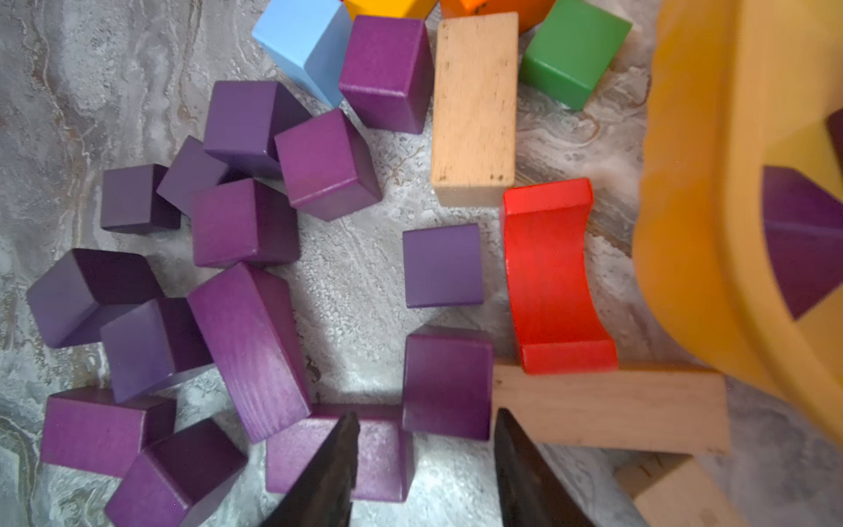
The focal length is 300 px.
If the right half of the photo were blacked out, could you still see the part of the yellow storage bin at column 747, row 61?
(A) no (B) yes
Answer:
(A) no
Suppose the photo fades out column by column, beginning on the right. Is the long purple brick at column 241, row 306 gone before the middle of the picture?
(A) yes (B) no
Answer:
(B) no
